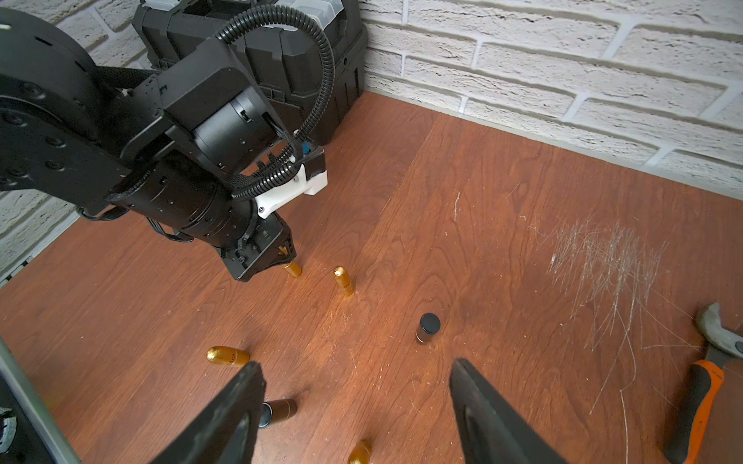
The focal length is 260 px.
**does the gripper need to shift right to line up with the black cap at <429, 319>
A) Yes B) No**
A)

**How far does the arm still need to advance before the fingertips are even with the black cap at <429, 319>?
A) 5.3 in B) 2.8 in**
A)

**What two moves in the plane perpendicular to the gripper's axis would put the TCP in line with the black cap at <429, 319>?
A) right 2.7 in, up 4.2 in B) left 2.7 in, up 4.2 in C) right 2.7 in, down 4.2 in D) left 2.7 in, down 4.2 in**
C)

